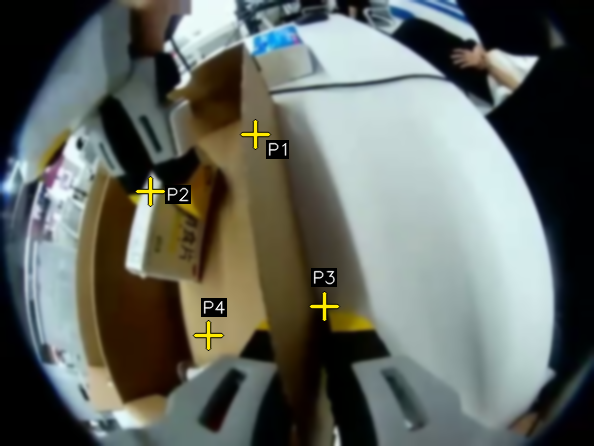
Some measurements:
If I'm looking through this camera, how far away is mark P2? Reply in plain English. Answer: The camera sees mark P2 at a depth of 11.2 centimetres.
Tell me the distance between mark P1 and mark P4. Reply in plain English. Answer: The distance from mark P1 to mark P4 is 16.5 centimetres.
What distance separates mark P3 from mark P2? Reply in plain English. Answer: The direct distance between mark P3 and mark P2 works out to 15.7 centimetres.
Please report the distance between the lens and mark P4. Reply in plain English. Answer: The depth of mark P4 is 13.7 centimetres.
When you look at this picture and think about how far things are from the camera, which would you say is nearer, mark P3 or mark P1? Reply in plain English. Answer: Between mark P3 and mark P1, the one more in the foreground is mark P1.
